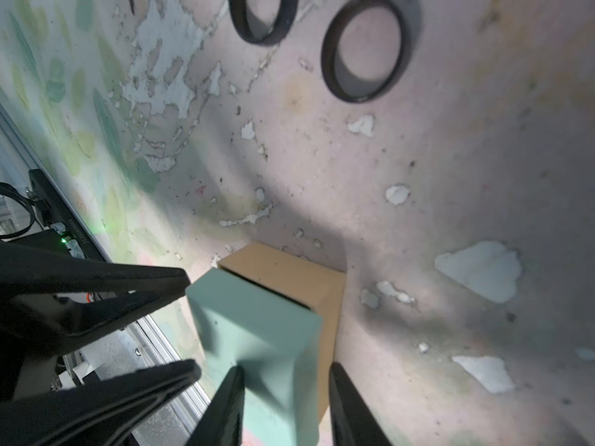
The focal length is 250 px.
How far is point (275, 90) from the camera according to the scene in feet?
0.315

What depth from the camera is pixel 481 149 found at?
0.234 feet

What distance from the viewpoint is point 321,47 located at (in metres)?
0.079

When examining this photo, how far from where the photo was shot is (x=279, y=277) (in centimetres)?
10.2

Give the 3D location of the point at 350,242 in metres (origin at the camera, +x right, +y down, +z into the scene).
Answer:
(0.020, 0.007, 0.100)

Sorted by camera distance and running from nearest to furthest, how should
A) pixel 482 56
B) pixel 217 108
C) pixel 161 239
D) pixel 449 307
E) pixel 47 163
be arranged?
1. pixel 482 56
2. pixel 449 307
3. pixel 217 108
4. pixel 161 239
5. pixel 47 163

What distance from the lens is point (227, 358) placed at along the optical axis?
0.096m

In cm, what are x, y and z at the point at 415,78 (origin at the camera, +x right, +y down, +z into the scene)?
(3.3, -3.7, 7.4)

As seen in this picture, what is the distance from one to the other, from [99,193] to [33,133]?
0.441 ft

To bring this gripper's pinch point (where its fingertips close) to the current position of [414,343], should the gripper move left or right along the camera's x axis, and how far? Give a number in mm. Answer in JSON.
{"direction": "right", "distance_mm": 51}

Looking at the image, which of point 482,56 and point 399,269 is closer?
point 482,56

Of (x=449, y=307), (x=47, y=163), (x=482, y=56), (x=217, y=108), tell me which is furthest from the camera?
(x=47, y=163)

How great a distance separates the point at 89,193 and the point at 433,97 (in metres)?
0.282

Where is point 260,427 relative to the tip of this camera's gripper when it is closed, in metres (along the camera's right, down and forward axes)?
(-0.009, 0.027, 0.008)

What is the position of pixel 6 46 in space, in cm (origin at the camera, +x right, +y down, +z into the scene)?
(-27.0, -15.3, 21.8)

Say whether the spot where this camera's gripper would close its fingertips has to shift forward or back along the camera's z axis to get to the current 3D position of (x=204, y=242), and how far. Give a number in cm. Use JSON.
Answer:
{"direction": "forward", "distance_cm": 5.7}

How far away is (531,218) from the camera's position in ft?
0.231

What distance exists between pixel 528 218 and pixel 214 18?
12.4cm

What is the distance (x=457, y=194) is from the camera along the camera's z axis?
0.253 ft

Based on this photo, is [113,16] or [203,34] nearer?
[203,34]

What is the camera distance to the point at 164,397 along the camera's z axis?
0.088m

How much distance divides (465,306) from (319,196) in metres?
0.059

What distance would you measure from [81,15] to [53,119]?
12.1 cm

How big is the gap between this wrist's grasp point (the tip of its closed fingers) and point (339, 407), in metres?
0.026

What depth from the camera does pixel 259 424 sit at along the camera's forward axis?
0.331 feet

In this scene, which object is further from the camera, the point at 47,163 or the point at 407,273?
the point at 47,163

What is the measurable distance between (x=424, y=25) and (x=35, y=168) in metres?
0.426
